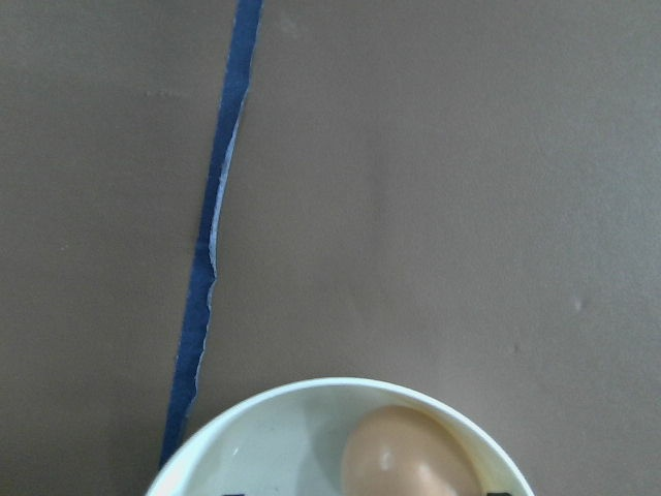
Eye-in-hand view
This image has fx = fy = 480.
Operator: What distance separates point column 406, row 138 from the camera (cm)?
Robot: Somewhere near 18.3 cm.
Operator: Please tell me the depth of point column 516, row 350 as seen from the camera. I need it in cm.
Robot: About 18.1 cm.
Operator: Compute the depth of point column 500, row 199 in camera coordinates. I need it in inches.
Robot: I'd say 7.2 in.
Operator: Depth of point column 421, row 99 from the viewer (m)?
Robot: I'd say 0.183 m.
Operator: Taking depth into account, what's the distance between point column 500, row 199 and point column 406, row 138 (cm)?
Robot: approx 4.2 cm
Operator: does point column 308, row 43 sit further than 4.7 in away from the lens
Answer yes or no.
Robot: yes
